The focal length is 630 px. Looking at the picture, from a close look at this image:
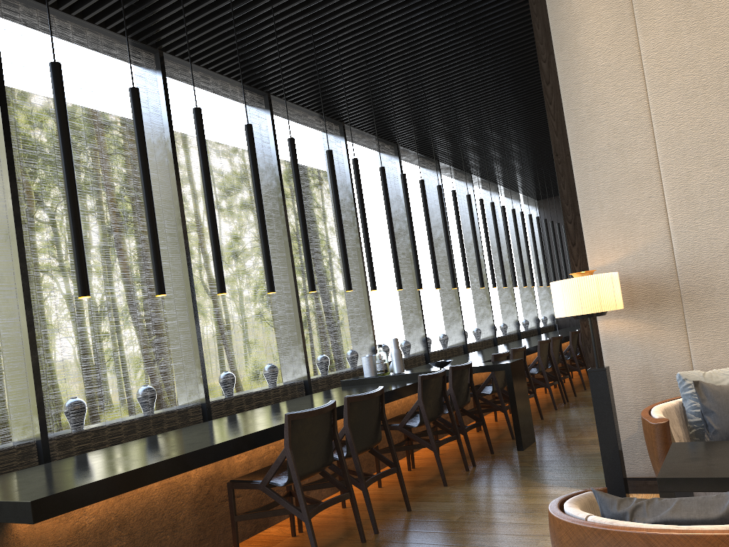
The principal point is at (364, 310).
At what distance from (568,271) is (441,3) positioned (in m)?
11.1

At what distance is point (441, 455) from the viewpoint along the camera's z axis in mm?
5712

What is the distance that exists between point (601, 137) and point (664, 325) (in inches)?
46.5

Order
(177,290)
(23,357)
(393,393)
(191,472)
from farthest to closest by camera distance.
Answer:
(177,290)
(393,393)
(23,357)
(191,472)

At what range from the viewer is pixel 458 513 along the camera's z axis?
153 inches

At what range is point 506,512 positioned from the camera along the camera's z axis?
149 inches

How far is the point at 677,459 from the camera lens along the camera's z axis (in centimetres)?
245

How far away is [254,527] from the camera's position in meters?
4.07

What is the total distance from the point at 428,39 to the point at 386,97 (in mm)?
1440

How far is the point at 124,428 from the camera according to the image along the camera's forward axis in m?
4.82

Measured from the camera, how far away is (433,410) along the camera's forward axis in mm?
4845

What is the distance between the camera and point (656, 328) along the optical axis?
370 centimetres

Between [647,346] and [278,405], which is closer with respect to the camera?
[647,346]

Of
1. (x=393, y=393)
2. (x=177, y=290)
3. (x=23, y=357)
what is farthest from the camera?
(x=177, y=290)

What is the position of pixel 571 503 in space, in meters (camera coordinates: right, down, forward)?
(0.62, 0.58, 1.90)

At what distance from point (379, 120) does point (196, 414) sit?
15.5 ft

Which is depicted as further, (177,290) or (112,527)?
(177,290)

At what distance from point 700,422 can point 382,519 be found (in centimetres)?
194

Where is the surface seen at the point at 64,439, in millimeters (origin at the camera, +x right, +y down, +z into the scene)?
(-2096, 900, 4401)

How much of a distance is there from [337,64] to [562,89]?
123 inches

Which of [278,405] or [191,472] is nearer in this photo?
[191,472]

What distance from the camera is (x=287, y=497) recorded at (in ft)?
12.6

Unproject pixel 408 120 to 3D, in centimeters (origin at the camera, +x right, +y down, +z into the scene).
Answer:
(59, -254, 841)
